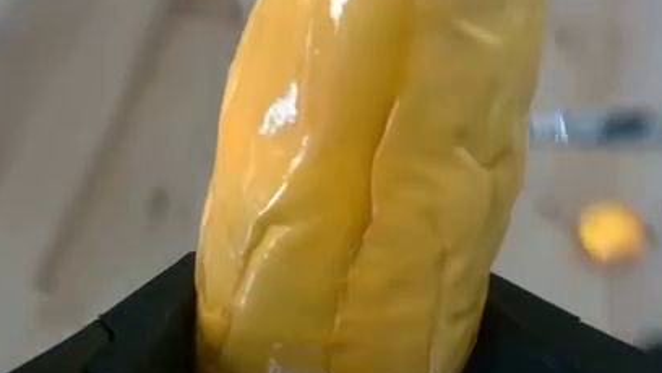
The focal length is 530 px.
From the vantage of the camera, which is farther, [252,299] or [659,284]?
[659,284]

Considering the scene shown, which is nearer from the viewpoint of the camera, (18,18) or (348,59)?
(348,59)

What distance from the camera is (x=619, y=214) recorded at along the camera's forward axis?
307mm

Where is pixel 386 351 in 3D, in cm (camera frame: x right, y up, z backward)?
(0.7, -2.2, -7.0)

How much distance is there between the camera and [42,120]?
12.04 inches

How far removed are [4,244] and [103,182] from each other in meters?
0.063

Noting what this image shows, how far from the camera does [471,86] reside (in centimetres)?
6.3

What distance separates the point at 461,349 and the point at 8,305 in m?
0.265

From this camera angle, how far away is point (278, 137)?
0.067 m

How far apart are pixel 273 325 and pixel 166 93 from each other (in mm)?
284

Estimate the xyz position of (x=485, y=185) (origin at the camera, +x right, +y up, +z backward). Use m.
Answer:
(0.019, 0.000, -0.068)

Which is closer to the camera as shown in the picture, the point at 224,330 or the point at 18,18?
the point at 224,330

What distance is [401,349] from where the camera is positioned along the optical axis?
7.0 centimetres

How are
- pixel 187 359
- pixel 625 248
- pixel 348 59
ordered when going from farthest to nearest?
1. pixel 625 248
2. pixel 187 359
3. pixel 348 59

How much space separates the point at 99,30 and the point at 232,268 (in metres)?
0.324

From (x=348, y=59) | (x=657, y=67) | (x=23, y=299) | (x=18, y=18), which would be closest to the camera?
(x=348, y=59)

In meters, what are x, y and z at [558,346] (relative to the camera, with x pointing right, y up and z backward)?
(0.029, -0.021, -0.071)

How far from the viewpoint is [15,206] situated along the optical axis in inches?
11.11

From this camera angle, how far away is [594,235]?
12.13 inches

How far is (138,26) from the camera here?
0.343m

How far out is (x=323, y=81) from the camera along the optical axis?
2.48 inches

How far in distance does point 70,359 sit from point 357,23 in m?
0.053

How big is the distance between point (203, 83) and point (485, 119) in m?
0.291
